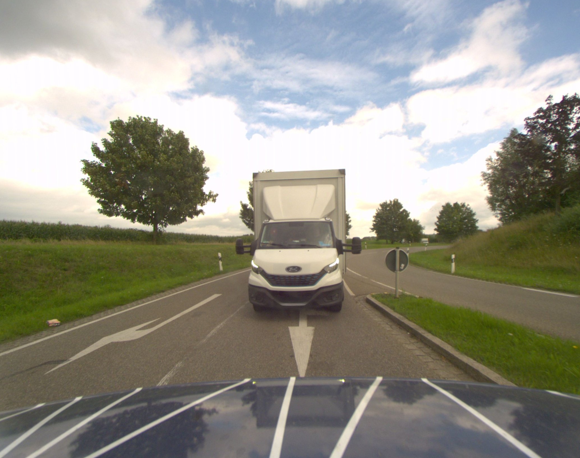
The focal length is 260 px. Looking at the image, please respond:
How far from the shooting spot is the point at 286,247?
20.4 ft

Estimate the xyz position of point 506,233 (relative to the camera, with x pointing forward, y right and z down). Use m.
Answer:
(20.16, 17.30, 0.39)

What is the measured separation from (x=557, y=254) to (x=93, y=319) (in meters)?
20.2

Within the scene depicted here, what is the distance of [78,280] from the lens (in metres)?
8.61

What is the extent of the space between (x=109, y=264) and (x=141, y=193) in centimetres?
1174

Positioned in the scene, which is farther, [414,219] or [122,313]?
[414,219]

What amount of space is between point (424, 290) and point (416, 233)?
67631 millimetres

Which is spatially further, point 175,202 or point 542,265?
point 175,202

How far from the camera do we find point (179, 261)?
1424 cm

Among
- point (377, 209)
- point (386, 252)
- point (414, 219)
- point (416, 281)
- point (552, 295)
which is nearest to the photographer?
point (552, 295)

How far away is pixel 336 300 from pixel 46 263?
31.4 feet

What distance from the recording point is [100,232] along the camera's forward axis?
27850mm

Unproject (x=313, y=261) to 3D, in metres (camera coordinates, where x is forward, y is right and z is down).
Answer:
(5.51, 0.52, 0.72)

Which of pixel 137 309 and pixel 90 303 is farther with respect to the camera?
pixel 90 303

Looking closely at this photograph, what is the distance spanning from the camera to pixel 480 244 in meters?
21.2

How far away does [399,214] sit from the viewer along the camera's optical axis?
60.5 metres

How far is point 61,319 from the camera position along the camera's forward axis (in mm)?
5447

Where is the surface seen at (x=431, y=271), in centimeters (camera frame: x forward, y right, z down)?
(1551, 878, 266)

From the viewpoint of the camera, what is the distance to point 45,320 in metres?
5.57

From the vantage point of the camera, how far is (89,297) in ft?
25.9

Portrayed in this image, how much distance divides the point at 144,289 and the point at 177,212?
1304 cm

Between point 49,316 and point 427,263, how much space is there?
21.2 meters

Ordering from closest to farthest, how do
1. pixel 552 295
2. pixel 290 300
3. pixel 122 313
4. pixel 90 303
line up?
pixel 290 300
pixel 122 313
pixel 90 303
pixel 552 295
